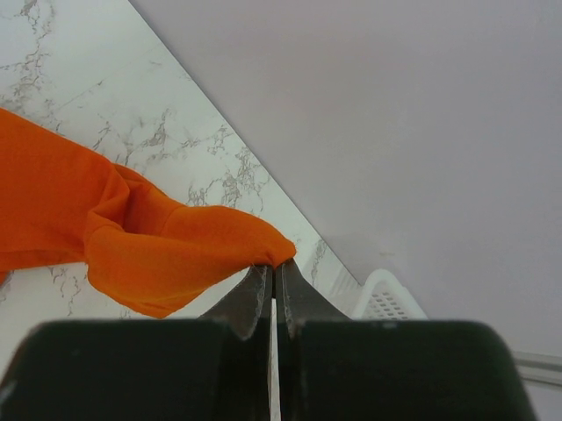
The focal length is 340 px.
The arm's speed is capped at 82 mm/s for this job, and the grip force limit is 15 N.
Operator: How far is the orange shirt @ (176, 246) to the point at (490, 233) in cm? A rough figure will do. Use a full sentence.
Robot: The real-world distance between the orange shirt @ (176, 246) and the point at (490, 233) is approximately 32 cm.
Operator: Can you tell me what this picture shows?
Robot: A dark gripper is at a piece of orange fabric that lies over a white marble-patterned surface, with a plain grey area to the right and part of a white object with slots near the lower right.
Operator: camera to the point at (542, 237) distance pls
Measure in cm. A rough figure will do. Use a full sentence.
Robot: The depth of the point at (542, 237) is 32 cm.
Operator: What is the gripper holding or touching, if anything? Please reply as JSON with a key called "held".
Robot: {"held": "orange cloth"}
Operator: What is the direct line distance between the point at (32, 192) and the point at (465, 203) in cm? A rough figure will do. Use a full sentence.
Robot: Between the point at (32, 192) and the point at (465, 203), the distance is 38 cm.
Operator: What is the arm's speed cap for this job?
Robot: The arm's speed is capped at 82 mm/s.
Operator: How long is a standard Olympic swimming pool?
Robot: An Olympic swimming pool is 50 metres long.
